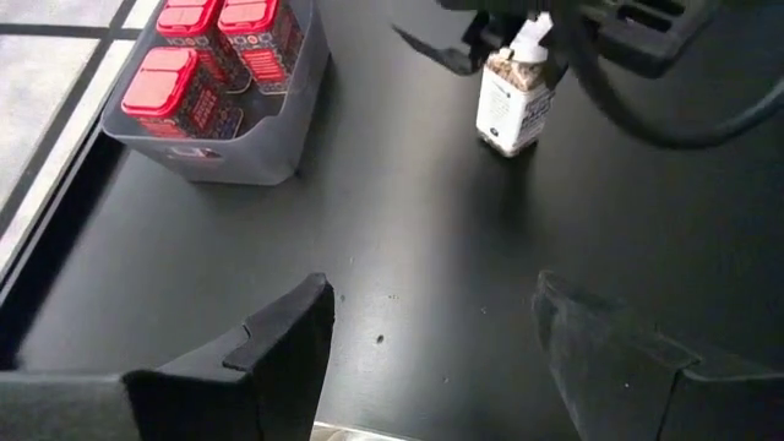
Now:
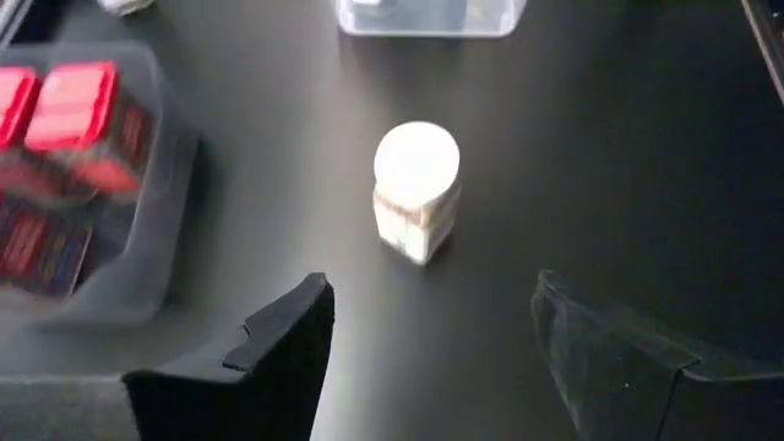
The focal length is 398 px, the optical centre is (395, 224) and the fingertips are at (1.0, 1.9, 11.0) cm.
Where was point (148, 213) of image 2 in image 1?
[293, 99]
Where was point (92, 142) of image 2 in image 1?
[263, 29]
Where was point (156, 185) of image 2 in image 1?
[299, 82]
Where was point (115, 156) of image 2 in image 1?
[274, 47]
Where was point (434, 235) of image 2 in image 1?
[526, 124]
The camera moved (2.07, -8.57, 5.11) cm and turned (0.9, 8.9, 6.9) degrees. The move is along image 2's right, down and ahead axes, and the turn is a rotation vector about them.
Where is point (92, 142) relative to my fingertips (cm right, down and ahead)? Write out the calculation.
In image 1: (263, 29)
Lens distortion: small
With the camera's turn undone = (263, 29) rotated by (-0.9, -8.9, -6.9) degrees = (167, 45)
Parallax in y = 45 − 142 = -97 px
Pixels from centre = 45 − 224 = -179 px
Depth = (focal length × move down − pixels from centre × move ahead) ÷ parallax = (398 × (-8.57) − (-179) × 5.11) ÷ (-97) = (-3410.86 − (-914.69)) ÷ (-97) = -2496.17 ÷ (-97) = 25.7 cm
Right of the camera ≈ -19.8 cm
Down from the camera ≈ -5.4 cm
From the fingertips = (right, down, depth) − fingertips = (-19.8, -5.4, 25.7) − (1.0, 1.9, 11.0) = (-20.8, -7.3, 14.7) cm
Between the fingers? no
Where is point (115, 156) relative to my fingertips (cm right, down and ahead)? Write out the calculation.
In image 1: (274, 47)
Lens distortion: small
With the camera's turn undone = (274, 47) rotated by (-0.9, -8.9, -6.9) degrees = (182, 63)
Parallax in y = 63 − 156 = -93 px
Pixels from centre = 63 − 224 = -161 px
Depth = (focal length × move down − pixels from centre × move ahead) ÷ parallax = (398 × (-8.57) − (-161) × 5.11) ÷ (-93) = (-3410.86 − (-822.71)) ÷ (-93) = -2588.15 ÷ (-93) = 27.8 cm
Right of the camera ≈ -19.8 cm
Down from the camera ≈ -4.8 cm
From the fingertips = (right, down, depth) − fingertips = (-19.8, -4.8, 27.8) − (1.0, 1.9, 11.0) = (-20.8, -6.7, 16.8) cm
Between the fingers? no
